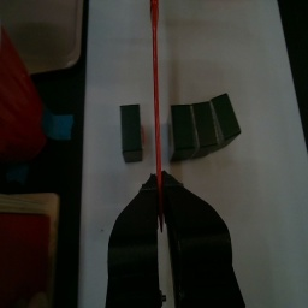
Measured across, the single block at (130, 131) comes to 17 millimeters.
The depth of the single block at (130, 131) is 174 millimeters.
